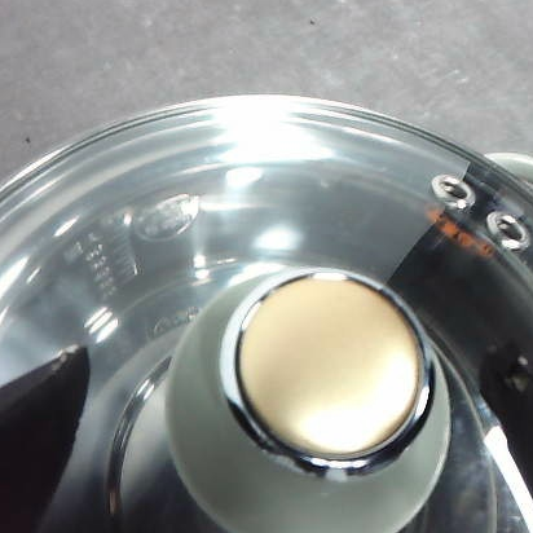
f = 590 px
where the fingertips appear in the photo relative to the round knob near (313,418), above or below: Above.
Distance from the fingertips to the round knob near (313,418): 1.5 cm.
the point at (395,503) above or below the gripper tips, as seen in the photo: Below.
